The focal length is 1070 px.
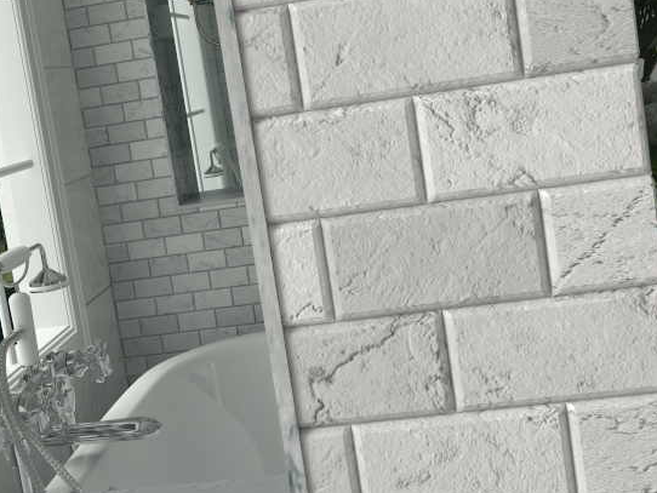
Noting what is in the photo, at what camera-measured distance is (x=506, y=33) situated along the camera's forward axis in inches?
25.2

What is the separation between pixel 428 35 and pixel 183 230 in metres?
0.30

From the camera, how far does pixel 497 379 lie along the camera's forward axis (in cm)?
68

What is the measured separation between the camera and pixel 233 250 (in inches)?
33.9

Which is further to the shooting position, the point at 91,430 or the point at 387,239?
the point at 91,430

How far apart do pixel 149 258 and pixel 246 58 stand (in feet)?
0.87

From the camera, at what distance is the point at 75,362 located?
0.89 metres

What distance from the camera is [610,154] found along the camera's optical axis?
649 millimetres

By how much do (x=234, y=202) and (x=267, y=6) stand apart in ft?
0.77

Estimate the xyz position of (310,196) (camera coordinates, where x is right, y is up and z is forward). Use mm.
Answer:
(-11, 31, 665)

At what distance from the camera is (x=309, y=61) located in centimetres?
65

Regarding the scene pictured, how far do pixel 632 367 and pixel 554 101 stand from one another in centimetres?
17

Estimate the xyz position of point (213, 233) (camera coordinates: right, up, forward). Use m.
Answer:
(-0.09, 0.01, 0.86)

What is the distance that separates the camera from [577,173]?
652 mm

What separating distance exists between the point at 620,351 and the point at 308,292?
0.19 metres

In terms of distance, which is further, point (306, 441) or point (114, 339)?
point (114, 339)

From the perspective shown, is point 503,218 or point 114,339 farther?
point 114,339

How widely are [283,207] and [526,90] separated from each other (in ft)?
0.53

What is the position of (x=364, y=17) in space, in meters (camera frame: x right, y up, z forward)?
(0.02, 0.14, 0.64)

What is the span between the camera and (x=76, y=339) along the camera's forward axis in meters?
0.88

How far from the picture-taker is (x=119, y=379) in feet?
2.91
